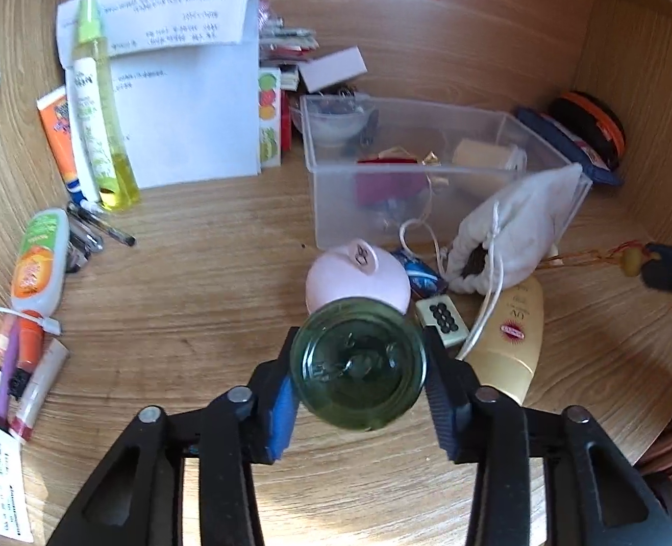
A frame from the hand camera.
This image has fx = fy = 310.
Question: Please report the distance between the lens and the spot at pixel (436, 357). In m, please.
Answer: ~0.096 meters

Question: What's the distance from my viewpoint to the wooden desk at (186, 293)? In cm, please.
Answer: ~20.5 centimeters

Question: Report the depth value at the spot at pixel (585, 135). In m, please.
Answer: ~0.341 meters

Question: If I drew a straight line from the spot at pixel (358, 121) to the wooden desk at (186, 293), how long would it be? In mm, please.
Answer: ~250 millimeters

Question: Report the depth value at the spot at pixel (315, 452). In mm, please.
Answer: ~141 millimeters

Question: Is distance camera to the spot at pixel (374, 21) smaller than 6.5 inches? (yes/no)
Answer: no

